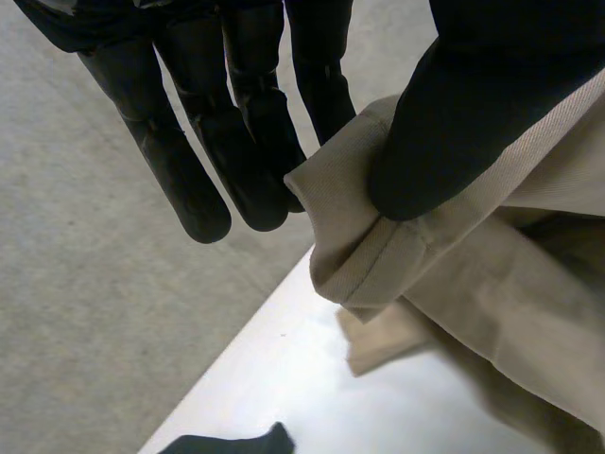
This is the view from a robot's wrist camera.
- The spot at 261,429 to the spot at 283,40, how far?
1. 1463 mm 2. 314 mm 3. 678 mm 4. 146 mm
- 3
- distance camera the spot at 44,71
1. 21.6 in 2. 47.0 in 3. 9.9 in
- 1
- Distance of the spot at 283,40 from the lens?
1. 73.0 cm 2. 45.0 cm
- 1
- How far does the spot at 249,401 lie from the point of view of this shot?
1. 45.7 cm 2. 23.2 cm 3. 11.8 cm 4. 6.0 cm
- 1
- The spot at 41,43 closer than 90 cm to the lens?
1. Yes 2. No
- 1
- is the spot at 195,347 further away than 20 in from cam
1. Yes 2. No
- 1
